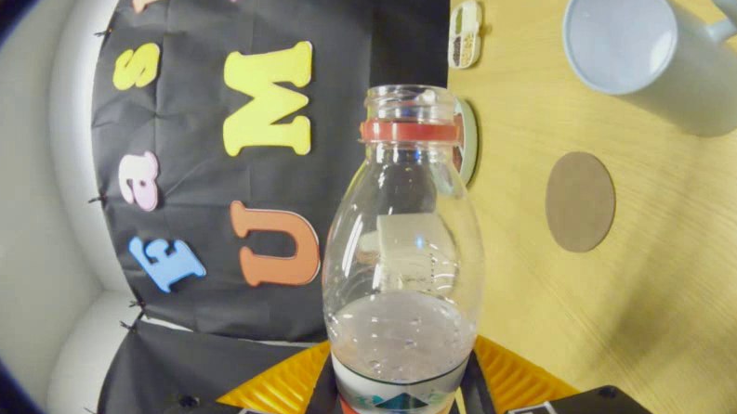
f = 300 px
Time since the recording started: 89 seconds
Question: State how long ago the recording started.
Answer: The recording started 89 seconds ago.

Question: Calculate the distance from the open bottle at pixel column 400, row 281 to the spot at pixel column 287, row 17. I need it in inches. Leave out the unit.
Answer: 34.6

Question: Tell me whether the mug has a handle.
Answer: Yes, the mug has a handle.

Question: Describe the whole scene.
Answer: A clear bottle with a red ring around its neck is in front of the camera, between the orange fingers of a gripper. Next to it is a light wooden table with a pale mug, a brown round disc and a small white divided dish. Colorful letters are fixed to a black backdrop, and the view is turned on its side.

Question: Checking: how far is the spot at pixel column 282, row 245 from my camera right now (inches)? Leave out the unit.
Answer: 34.4

Question: Check: the open bottle at pixel column 400, row 281 nearer than 7.7 inches to camera?
Answer: Yes

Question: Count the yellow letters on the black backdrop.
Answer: Two yellow letters

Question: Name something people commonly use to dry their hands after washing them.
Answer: A towel

